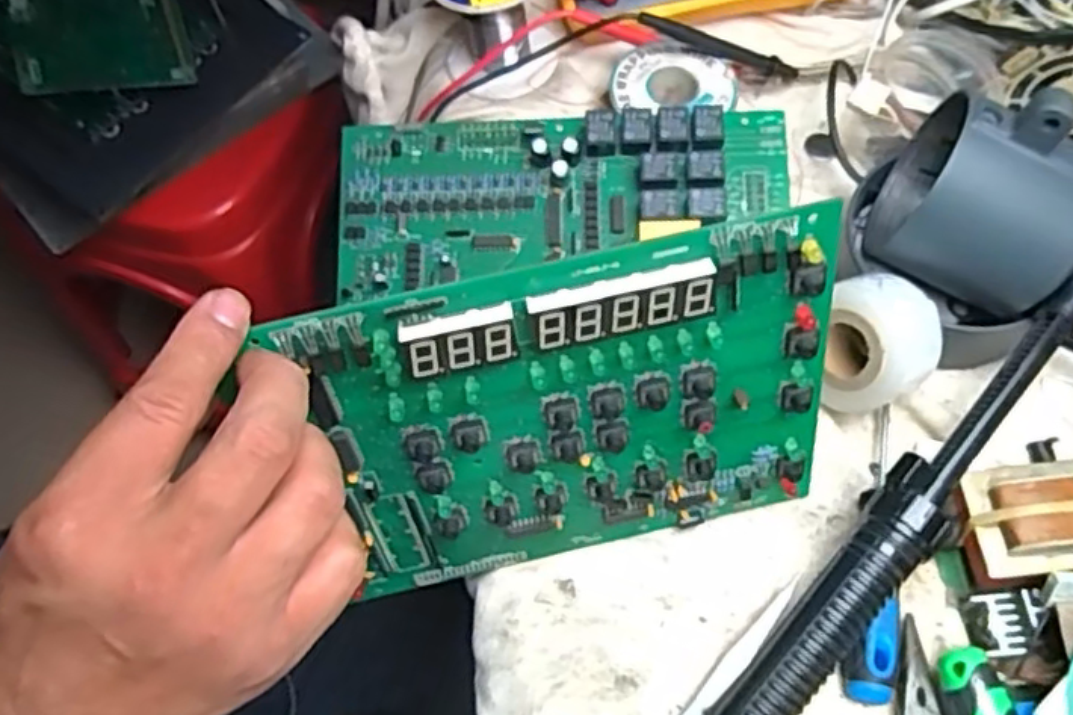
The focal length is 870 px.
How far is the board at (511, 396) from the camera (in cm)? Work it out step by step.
Opposite edges: (250, 344), (838, 216)
True span ≈ 23.4 cm
Span in the image = √((838 - 250)² + (344 - 216)²) = 602 px
Distance from the camera = focal length × true span / span in the image = 870 × 23.4 / 602 = 33.8 cm
